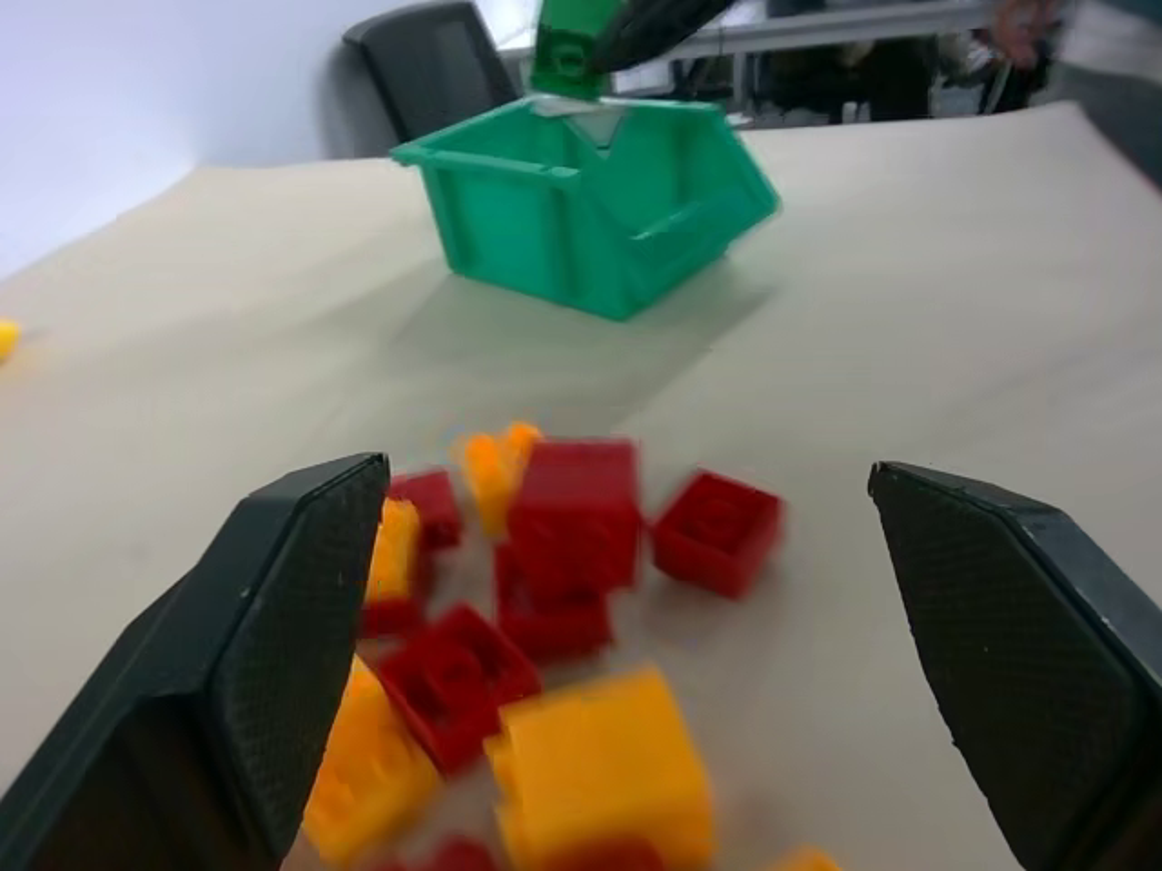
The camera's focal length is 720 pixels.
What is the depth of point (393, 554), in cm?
22.7
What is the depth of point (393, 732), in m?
0.179
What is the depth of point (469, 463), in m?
0.253
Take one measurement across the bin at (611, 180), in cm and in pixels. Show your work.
True size ≈ 18.8 cm
Endpoints: (451, 264), (725, 121)
Size in the image = √((725 - 451)² + (264 - 121)²) = 309 px
